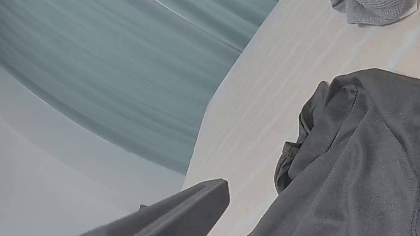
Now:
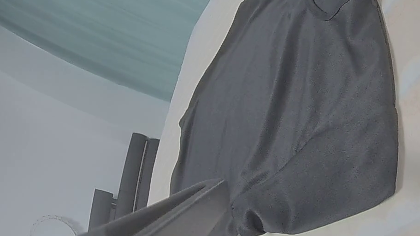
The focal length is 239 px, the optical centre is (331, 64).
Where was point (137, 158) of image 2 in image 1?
hidden
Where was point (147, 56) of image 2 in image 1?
[159, 125]
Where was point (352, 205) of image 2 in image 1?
out of view
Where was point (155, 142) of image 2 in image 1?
hidden
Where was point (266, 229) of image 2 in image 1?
out of view
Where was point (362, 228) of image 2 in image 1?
out of view
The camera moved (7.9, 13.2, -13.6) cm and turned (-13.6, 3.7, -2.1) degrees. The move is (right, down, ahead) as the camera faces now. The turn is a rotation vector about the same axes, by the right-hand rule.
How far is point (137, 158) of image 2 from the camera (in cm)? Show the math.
Same point in image 1: hidden, so can't triangulate
Depth by eye ≈ 178.1 cm
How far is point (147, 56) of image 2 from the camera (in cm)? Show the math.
Same point in image 1: (159, 125)
Lens distortion: too large to triangulate
Depth by eye ≈ 189.0 cm
